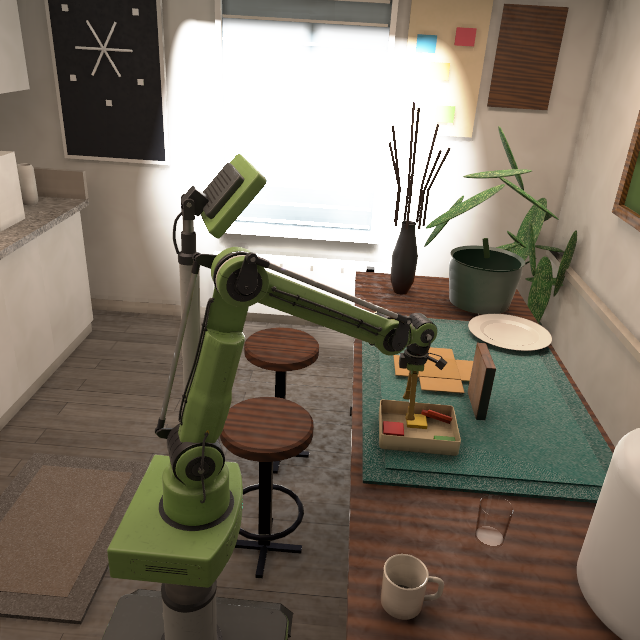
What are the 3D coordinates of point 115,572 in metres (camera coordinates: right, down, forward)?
(-0.519, 0.641, 1.506)

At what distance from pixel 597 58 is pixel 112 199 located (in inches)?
130.64

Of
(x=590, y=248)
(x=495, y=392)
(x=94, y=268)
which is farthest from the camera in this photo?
(x=94, y=268)

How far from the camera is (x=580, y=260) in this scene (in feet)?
12.003

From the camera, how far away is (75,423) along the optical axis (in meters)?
3.292

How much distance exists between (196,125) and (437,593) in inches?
137.75

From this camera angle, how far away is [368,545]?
1367 mm

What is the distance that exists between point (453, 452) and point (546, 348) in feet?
2.805

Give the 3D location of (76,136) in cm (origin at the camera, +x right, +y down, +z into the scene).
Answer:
(-164.8, -124.2, 401.7)

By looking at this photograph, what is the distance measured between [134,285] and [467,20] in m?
2.923

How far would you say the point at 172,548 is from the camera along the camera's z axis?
1493 millimetres

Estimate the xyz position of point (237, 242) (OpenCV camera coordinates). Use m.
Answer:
(-0.599, -0.563, 4.312)

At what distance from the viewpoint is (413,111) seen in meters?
2.502

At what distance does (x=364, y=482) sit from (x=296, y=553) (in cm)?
118.1

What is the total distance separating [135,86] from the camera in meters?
3.855

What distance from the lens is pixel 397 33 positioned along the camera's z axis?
3663mm

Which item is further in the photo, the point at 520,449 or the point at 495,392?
the point at 495,392

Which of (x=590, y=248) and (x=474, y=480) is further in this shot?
(x=590, y=248)

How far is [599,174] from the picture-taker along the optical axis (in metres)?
3.474

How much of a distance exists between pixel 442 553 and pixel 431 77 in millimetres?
3151

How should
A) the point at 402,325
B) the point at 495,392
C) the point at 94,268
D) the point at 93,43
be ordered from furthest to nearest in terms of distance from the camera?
the point at 94,268
the point at 93,43
the point at 495,392
the point at 402,325

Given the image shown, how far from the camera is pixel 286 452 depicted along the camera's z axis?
2140 mm

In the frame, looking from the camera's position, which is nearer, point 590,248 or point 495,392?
point 495,392
